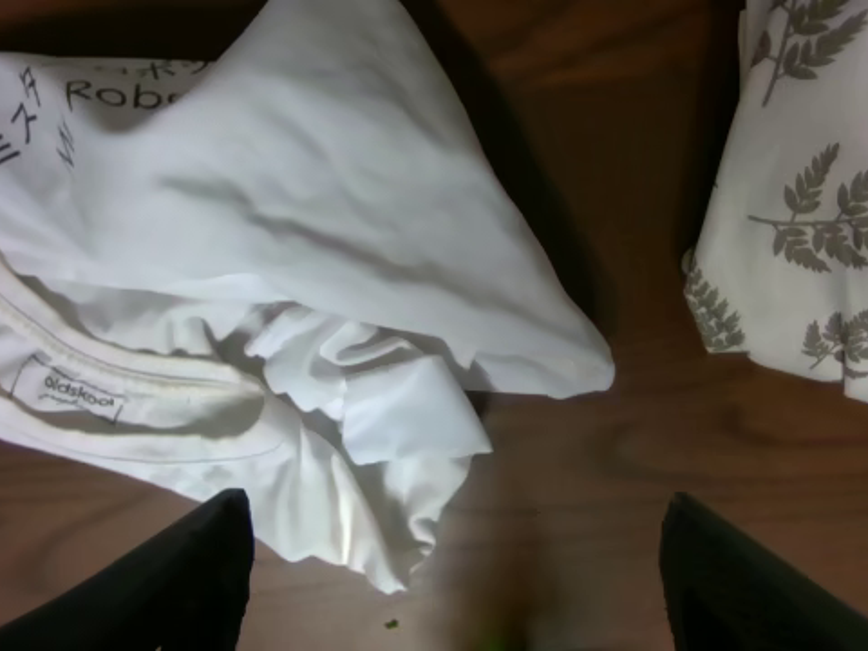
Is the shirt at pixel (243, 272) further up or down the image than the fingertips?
up

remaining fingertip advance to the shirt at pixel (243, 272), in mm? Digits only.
156

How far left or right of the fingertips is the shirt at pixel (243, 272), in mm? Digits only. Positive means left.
89

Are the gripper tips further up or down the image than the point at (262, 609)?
up

